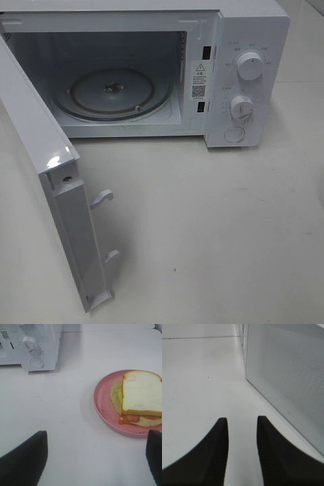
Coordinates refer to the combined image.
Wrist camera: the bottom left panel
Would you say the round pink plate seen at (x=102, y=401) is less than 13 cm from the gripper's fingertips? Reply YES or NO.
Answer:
NO
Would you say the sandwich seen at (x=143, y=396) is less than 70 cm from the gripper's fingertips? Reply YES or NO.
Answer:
YES
